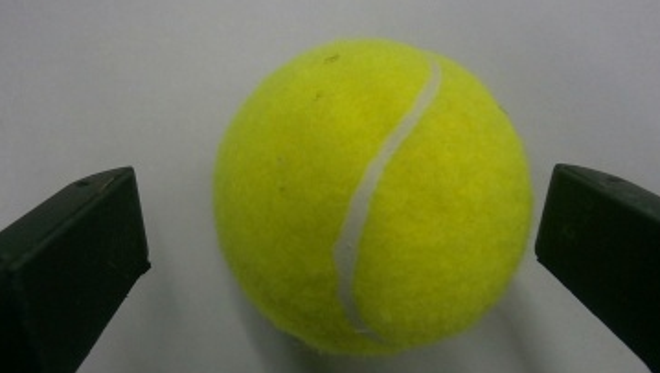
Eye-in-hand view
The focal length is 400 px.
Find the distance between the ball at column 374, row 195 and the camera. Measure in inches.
2.4
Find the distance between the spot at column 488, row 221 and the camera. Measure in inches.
2.5
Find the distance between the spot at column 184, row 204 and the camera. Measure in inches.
4.9
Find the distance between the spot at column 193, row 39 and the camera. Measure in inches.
5.6
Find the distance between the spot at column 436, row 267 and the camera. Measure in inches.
2.4
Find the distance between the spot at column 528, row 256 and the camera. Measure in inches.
4.7
